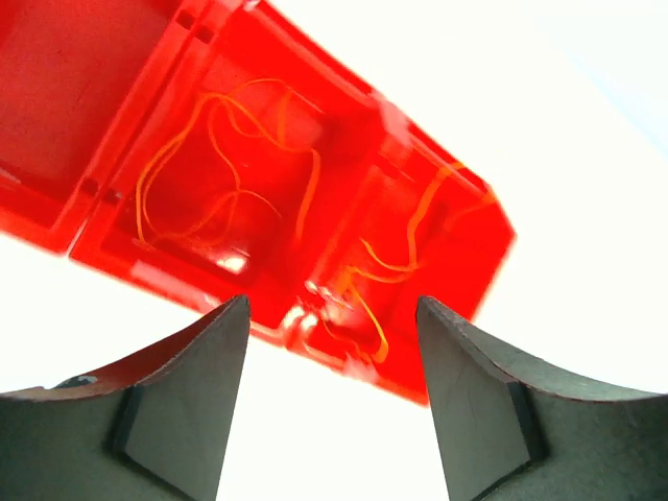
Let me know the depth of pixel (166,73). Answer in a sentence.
Pixel (166,73) has a depth from the camera of 182 millimetres.
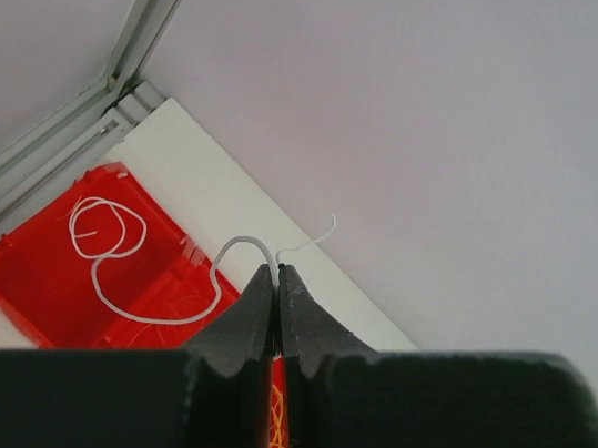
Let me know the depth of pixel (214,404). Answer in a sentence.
Pixel (214,404) has a depth from the camera of 43 millimetres.
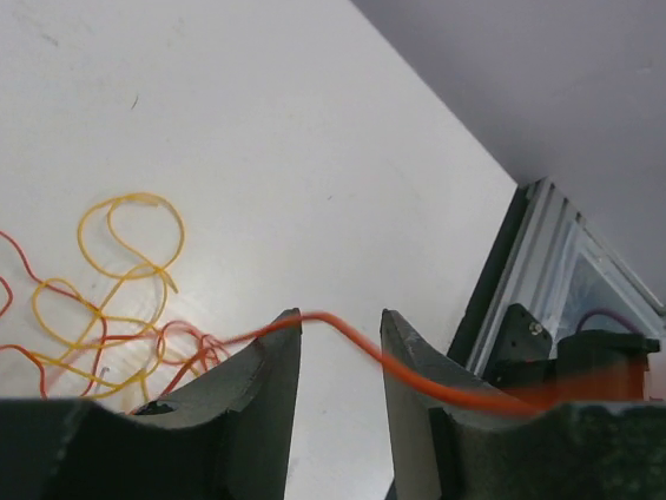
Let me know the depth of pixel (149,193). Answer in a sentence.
Pixel (149,193) has a depth from the camera of 339 millimetres.
